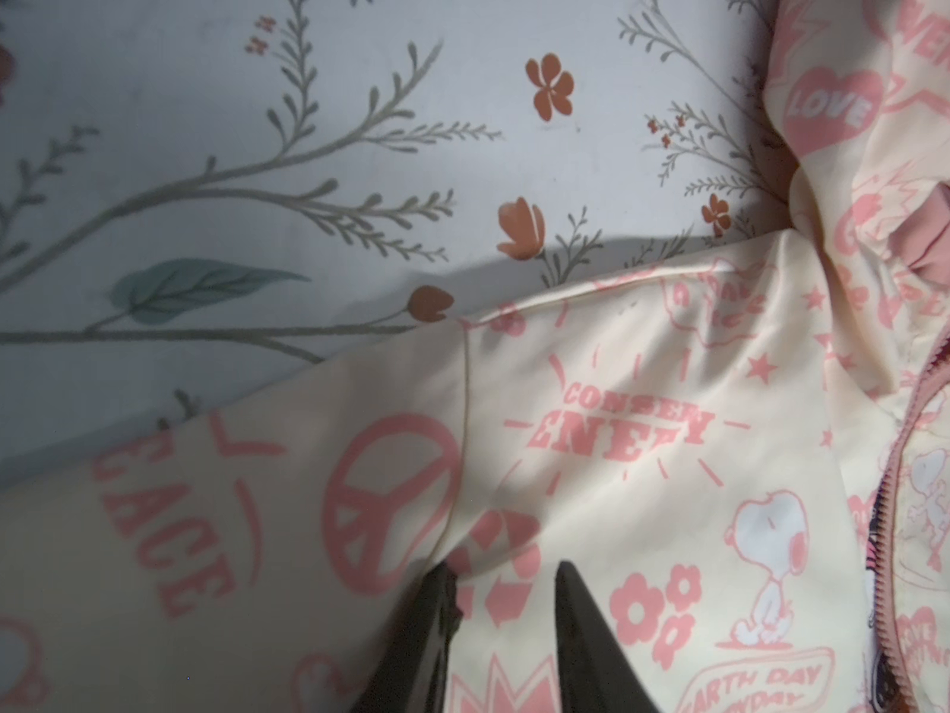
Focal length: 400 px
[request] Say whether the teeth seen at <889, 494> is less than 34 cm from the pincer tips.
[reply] Yes.
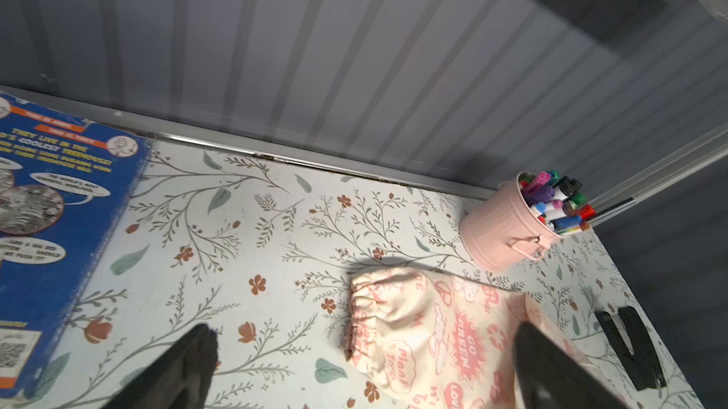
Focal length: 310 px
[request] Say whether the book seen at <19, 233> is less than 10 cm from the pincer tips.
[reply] No.
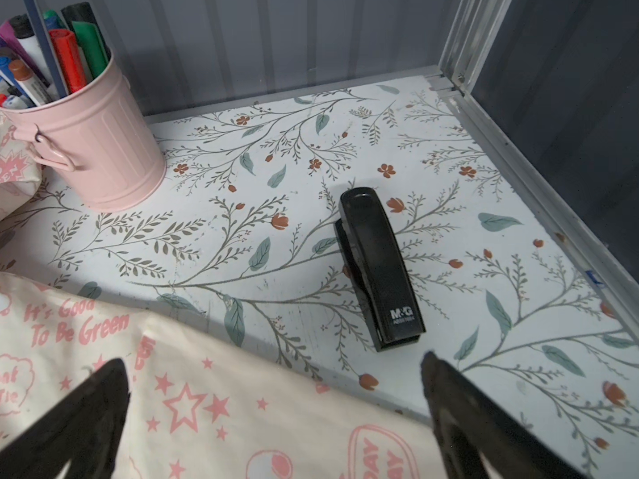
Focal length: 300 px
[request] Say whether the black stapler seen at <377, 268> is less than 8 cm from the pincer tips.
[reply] No.
